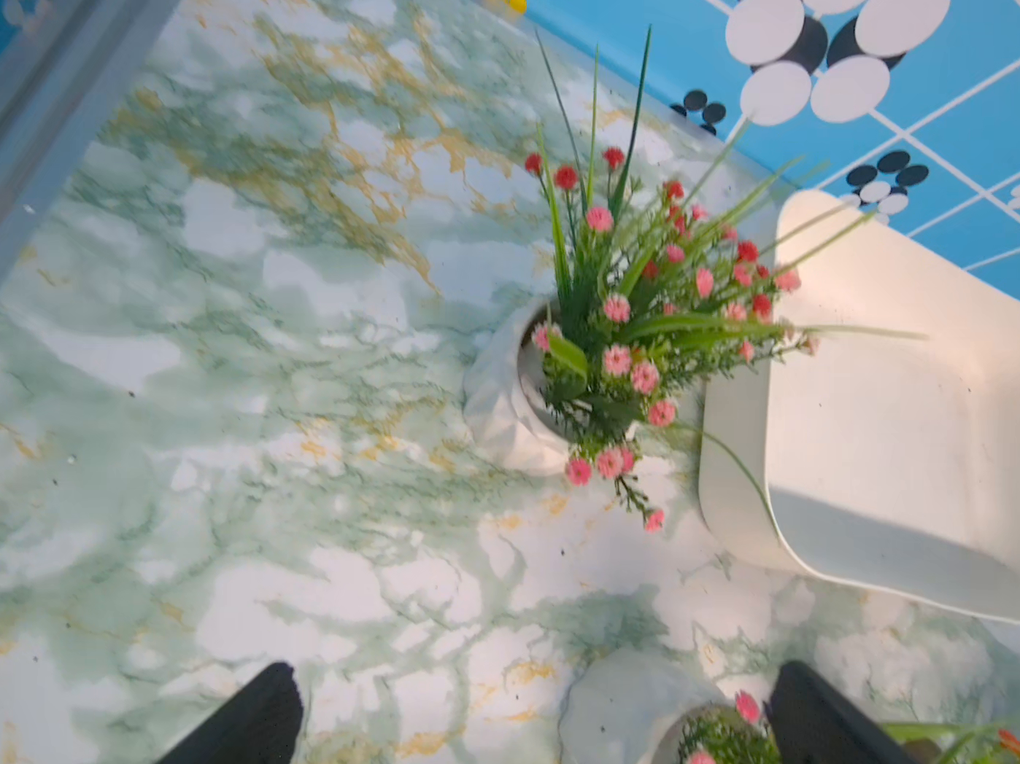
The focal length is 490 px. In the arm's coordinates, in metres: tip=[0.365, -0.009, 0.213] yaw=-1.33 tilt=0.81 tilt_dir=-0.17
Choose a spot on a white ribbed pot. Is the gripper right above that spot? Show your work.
White ribbed pot: pixel (515, 439)
Where the gripper would land: (391, 597)
Gap right in the picture ≈ 0.050 m
Gap up in the picture ≈ 0.076 m
Picture right, in the arm's axes = (cos(yaw), sin(yaw)) = (cos(-1.33), sin(-1.33)) = (0.238, -0.971)
Picture up, in the arm's axes = (-sin(yaw), cos(yaw)) = (0.971, 0.238)
Move = gap right * picture right + gap up * picture up = 0.050 * (0.238, -0.971) + 0.076 * (0.971, 0.238) = (0.086, -0.030) m
Target = tip + move = (0.365, -0.009) + (0.086, -0.030) = (0.451, -0.039) m
Length of the move = sqrt(0.086^2 + (-0.030)^2) = 0.091 m
Lined up (within 0.02 m)? 0.091 >= 0.02, so no
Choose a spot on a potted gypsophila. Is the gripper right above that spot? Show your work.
Potted gypsophila: pixel (657, 317)
Where the gripper would land: (391, 597)
Gap right in the picture ≈ 0.074 m
Gap up in the picture ≈ 0.106 m
Picture right, in the arm's axes = (cos(yaw), sin(yaw)) = (cos(-1.33), sin(-1.33)) = (0.238, -0.971)
Picture up, in the arm's axes = (-sin(yaw), cos(yaw)) = (0.971, 0.238)
Move = gap right * picture right + gap up * picture up = 0.074 * (0.238, -0.971) + 0.106 * (0.971, 0.238) = (0.121, -0.047) m
Target = tip + move = (0.365, -0.009) + (0.121, -0.047) = (0.486, -0.056) m
Length of the move = sqrt(0.121^2 + (-0.047)^2) = 0.130 m
Lined up (within 0.02 m)? 0.130 >= 0.02, so no
